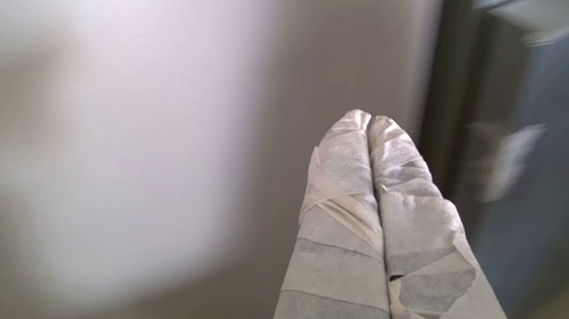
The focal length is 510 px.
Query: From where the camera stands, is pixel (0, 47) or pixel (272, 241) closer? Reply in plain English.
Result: Pixel (0, 47) is closer.
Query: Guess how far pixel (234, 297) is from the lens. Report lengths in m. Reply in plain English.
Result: I'd estimate 0.51 m.
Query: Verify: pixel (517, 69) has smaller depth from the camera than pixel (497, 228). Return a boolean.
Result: true
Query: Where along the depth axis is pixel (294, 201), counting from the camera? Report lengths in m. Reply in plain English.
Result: 0.47 m, roughly.
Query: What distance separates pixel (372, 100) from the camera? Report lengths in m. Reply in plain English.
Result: I'd estimate 0.46 m.
